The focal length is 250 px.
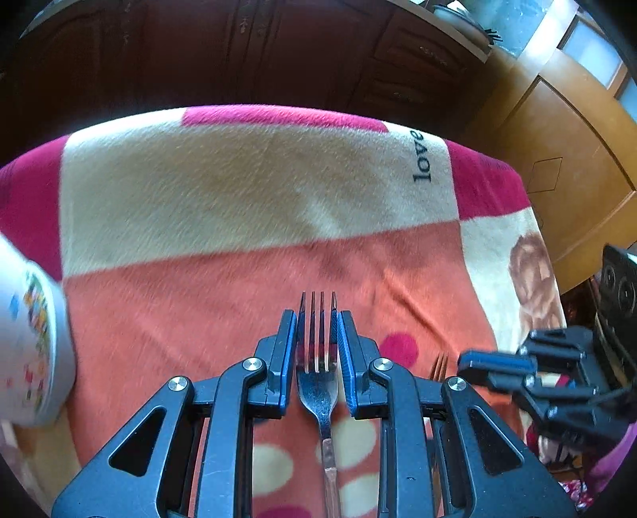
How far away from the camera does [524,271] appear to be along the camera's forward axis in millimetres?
247

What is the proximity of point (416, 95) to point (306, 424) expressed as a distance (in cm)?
109.9

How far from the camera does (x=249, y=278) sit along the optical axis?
14.3 centimetres

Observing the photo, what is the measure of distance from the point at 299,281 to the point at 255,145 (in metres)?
0.093

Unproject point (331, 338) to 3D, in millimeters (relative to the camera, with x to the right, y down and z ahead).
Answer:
(8, 40, 121)

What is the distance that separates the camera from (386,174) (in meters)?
0.183

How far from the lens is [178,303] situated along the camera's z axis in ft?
0.403

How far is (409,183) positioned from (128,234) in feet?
0.709

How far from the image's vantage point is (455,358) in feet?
0.519

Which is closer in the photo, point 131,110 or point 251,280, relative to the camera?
point 251,280

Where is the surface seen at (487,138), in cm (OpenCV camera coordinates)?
(73.0, -52.0, 75.3)

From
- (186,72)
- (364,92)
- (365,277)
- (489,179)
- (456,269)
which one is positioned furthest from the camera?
(364,92)

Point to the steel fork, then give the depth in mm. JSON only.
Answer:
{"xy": [316, 382], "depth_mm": 117}

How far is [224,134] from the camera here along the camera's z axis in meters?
0.134

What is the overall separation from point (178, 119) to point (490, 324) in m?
0.306

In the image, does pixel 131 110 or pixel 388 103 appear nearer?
pixel 131 110

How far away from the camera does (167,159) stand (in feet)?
0.402

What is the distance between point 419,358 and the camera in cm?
15.1
